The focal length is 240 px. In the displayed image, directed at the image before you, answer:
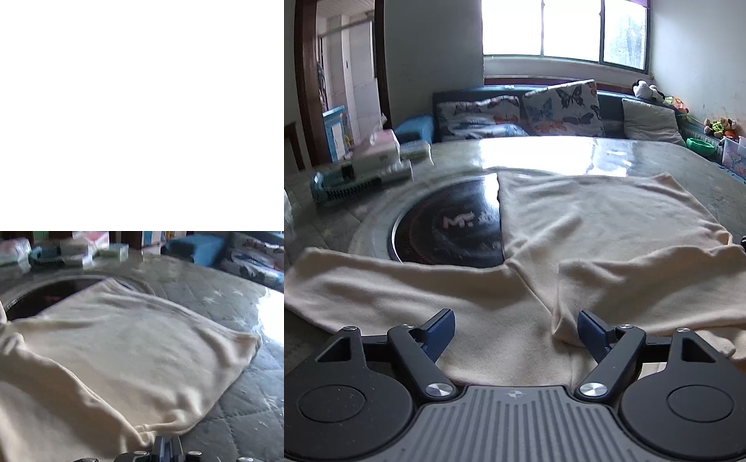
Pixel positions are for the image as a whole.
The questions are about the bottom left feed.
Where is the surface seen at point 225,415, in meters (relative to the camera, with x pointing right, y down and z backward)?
(0.077, 0.062, -0.201)

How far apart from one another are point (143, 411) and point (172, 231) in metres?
4.367

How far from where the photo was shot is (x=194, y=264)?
561 millimetres

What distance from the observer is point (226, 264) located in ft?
5.113

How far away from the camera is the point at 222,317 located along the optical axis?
1.152ft

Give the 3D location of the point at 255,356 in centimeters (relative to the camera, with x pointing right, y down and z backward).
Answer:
(14.3, 1.0, -27.5)

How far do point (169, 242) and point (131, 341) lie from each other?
1.291 m

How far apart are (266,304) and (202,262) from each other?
1139 mm

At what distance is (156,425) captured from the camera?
174 mm

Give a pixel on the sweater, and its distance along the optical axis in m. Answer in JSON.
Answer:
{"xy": [109, 355], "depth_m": 0.259}

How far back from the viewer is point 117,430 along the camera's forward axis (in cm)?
16.6

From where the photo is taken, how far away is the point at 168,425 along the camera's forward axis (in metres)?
0.174

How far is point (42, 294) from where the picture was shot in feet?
1.375

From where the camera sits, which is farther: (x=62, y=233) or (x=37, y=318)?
(x=62, y=233)

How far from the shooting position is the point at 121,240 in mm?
2535

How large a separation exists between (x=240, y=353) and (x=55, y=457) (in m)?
0.223

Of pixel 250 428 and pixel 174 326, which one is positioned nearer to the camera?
pixel 250 428

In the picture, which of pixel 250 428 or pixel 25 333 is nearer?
pixel 250 428
